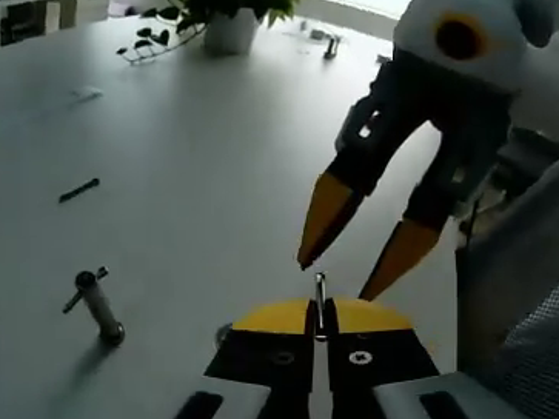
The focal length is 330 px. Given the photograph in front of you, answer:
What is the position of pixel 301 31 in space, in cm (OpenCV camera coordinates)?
(8.2, -76.8, 126.5)

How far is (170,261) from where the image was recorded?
259mm

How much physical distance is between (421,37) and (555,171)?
210 mm

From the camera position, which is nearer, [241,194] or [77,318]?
[77,318]

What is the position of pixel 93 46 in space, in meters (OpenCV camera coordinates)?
(-0.507, -0.397, 0.680)

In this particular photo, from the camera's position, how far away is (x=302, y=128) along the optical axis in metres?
0.488

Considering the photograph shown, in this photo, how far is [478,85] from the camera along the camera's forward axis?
141mm

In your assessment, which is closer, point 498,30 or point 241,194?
point 498,30

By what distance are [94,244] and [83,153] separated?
0.153 meters

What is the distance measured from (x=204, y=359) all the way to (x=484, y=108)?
0.234 metres

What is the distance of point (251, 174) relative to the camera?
0.373 metres

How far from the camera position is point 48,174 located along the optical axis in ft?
0.991

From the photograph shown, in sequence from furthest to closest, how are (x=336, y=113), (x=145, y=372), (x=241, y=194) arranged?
1. (x=336, y=113)
2. (x=241, y=194)
3. (x=145, y=372)

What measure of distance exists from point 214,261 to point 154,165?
153 mm

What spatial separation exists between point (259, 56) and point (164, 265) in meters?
0.700

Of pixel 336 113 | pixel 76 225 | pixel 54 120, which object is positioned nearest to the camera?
pixel 76 225

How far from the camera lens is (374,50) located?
1.247m

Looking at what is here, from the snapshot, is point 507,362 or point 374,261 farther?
point 374,261

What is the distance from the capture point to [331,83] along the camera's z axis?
2.307ft

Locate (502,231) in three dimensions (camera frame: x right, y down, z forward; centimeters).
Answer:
(21.7, 3.1, 26.8)

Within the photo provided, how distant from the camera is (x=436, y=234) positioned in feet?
0.484

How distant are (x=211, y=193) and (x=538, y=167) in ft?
5.397

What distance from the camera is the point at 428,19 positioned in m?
0.126
